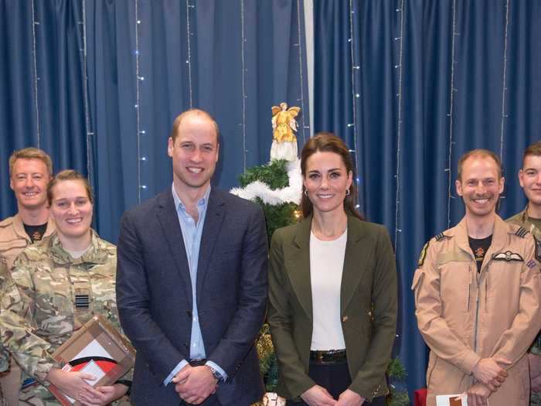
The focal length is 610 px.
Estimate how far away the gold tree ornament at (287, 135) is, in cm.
393.9
